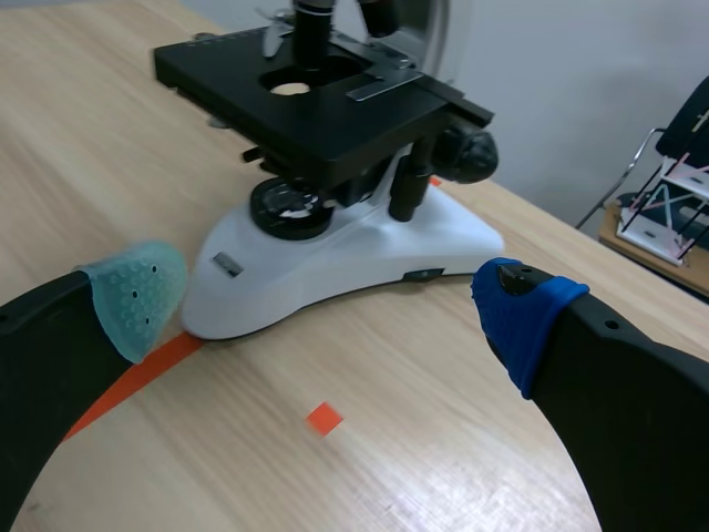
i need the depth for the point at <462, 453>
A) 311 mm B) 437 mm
A
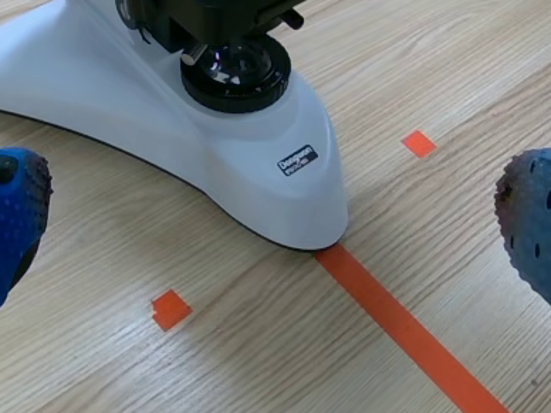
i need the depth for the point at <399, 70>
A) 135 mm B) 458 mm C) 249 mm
B
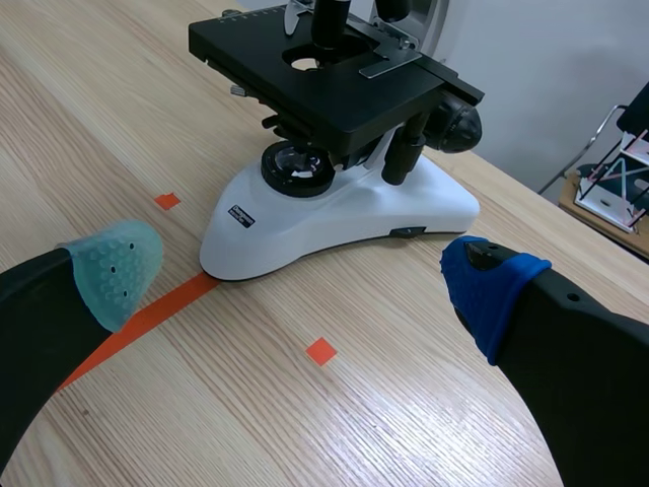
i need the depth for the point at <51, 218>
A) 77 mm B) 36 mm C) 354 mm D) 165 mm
C
